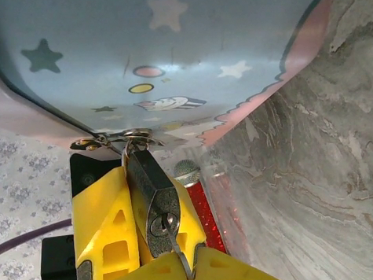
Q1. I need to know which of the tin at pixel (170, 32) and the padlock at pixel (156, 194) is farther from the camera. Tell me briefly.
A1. Probably the padlock.

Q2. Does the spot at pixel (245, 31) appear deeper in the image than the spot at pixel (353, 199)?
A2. No.

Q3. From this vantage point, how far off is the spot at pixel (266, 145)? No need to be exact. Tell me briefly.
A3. About 7 inches from the camera.

